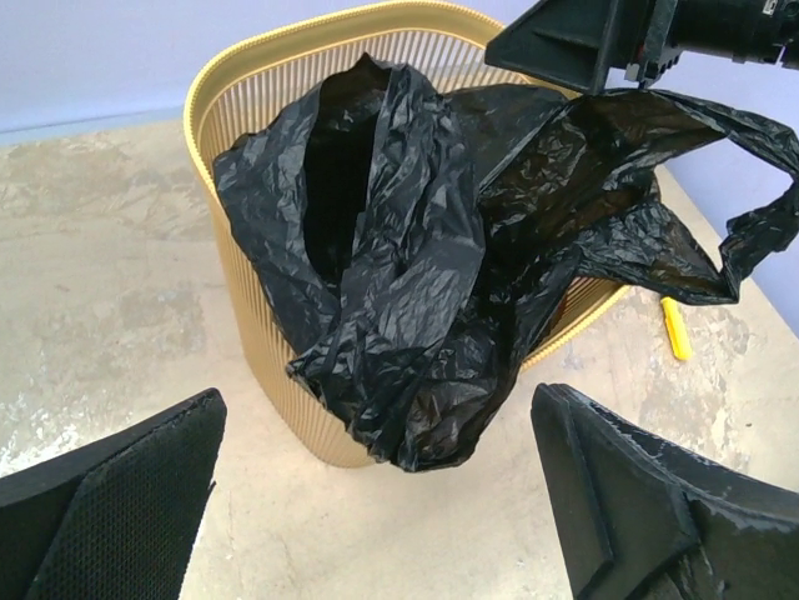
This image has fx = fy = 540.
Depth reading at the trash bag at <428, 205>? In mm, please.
196 mm
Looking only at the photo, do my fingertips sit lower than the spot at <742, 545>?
Nope
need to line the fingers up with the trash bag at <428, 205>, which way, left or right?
Right
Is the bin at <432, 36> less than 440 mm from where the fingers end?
Yep
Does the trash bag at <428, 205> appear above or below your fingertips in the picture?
Above
